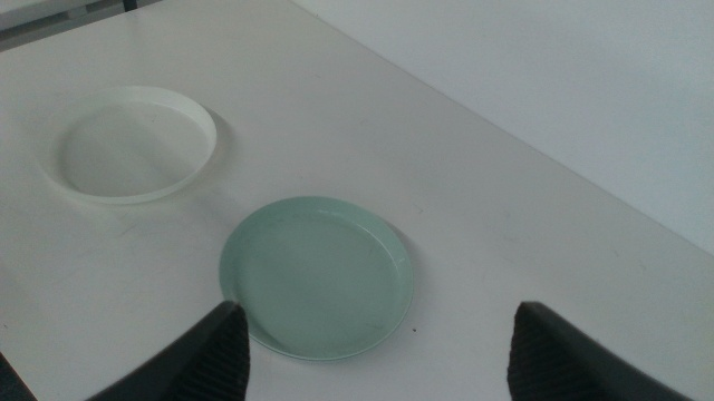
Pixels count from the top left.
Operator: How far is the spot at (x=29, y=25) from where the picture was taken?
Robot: 29.3 in.
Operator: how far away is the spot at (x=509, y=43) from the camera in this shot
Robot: 24.8 in.
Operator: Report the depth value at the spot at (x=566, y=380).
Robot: 3.6 in.
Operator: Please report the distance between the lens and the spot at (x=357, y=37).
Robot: 31.4 in.
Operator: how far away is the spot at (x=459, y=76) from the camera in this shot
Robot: 27.9 in.
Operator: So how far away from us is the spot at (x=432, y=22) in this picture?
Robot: 27.2 in.
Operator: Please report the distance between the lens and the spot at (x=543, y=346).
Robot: 4.0 in.
